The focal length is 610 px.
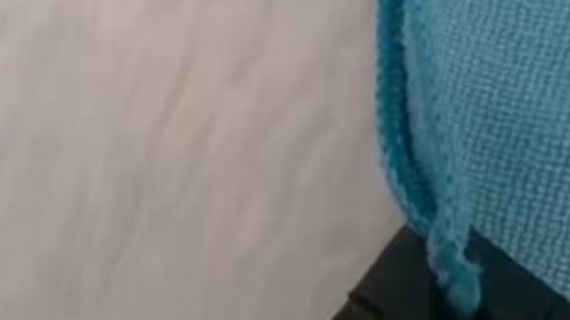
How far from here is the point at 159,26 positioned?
14.8 cm

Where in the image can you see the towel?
(438, 259)

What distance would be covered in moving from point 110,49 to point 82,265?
5.1 centimetres

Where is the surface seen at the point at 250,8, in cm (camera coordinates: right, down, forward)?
(-0.8, -3.5, 14.3)

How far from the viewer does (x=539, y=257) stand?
11.5cm

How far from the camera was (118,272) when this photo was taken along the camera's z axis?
14.8 cm

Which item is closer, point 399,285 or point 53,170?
point 399,285

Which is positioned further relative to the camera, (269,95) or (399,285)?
(269,95)

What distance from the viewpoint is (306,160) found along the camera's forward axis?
5.42 inches

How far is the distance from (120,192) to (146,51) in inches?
1.32

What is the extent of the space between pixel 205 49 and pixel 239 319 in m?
0.062

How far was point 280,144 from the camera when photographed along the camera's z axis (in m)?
0.139

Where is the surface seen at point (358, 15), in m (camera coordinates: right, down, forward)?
(0.017, -0.033, 0.136)

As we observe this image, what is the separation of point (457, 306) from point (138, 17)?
10.3cm

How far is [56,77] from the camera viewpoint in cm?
15.3

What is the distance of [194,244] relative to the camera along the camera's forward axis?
0.471 feet

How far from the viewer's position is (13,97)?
0.156 meters
